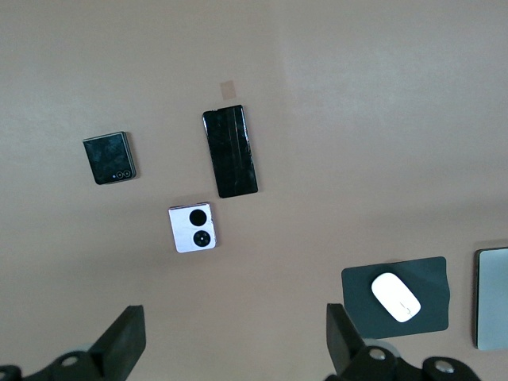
Distance from the claw tips to the long slim black slab is estimated at 0.406 m.
